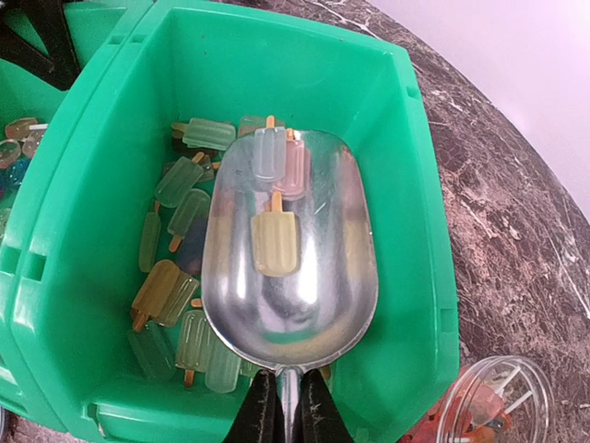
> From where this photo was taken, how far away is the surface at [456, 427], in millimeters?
121
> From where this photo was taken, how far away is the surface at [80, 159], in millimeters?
74
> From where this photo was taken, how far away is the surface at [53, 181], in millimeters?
70
